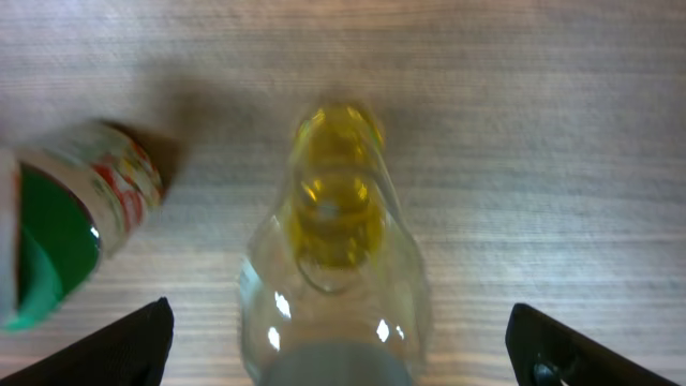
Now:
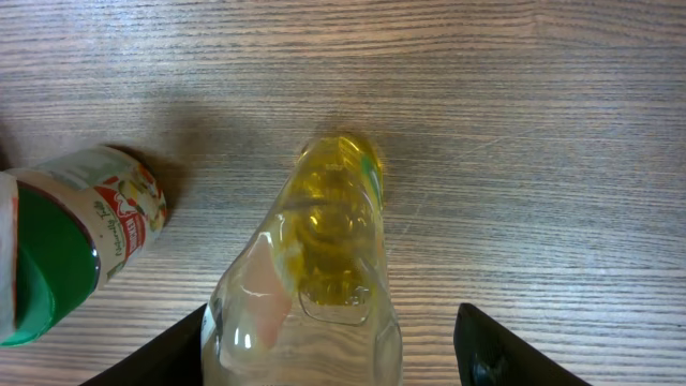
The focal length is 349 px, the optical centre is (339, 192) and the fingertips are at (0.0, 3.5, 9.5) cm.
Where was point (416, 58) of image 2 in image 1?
[419, 28]
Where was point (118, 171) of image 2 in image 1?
[112, 148]
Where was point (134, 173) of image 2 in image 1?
[128, 150]
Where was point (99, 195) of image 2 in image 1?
[96, 174]
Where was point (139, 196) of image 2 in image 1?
[136, 174]
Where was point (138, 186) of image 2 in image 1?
[134, 163]
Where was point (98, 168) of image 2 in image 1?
[92, 146]
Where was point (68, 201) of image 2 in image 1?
[66, 179]
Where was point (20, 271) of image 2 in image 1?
[23, 252]
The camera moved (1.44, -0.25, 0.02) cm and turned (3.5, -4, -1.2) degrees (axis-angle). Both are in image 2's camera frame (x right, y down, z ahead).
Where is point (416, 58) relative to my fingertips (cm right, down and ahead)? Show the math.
Match in image 1: (419, 28)
Lens distortion: small
With the camera's turn undone = (419, 28) rotated by (-3.5, 4, 1.2) degrees = (446, 52)
Disparity in x = 446 - 416 = 30 px
Pixels from centre = 446 - 339 = 107 px
Depth = (focal length * move right - pixels from centre * move ahead) / disparity = (349 * 1.44 - 107 * 0.02) / 30 = (502.56 - 2.14) / 30 = 500.42 / 30 = 16.7 cm
Right of the camera = (x - centre x) * depth / focal length = (416 - 339) * 16.7 / 349 = 3.7 cm
Down from the camera = (y - centre y) * depth / focal length = (58 - 192) * 16.7 / 349 = -6.4 cm
Offset = (right, down, depth) - fingertips = (3.7, -6.4, 16.7) - (0.0, 3.5, 9.5) = (3.7, -9.9, 7.2) cm
Would closing now pinch that exact spot? no
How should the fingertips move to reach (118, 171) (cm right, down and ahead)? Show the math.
Match in image 1: (112, 148)
Lens distortion: small
With the camera's turn undone = (112, 148) rotated by (-3.5, 4, 1.2) degrees = (147, 167)
Disparity in x = 147 - 118 = 29 px
Pixels from centre = 147 - 339 = -192 px
Depth = (focal length * move right - pixels from centre * move ahead) / disparity = (349 * 1.44 - (-192) * 0.02) / 29 = (502.56 - (-3.84)) / 29 = 506.4 / 29 = 17.5 cm
Right of the camera = (x - centre x) * depth / focal length = (118 - 339) * 17.5 / 349 = -11.1 cm
Down from the camera = (y - centre y) * depth / focal length = (171 - 192) * 17.5 / 349 = -1.1 cm
Offset = (right, down, depth) - fingertips = (-11.1, -1.1, 17.5) - (0.0, 3.5, 9.5) = (-11.1, -4.6, 8.0) cm
Would closing now pinch that exact spot? no
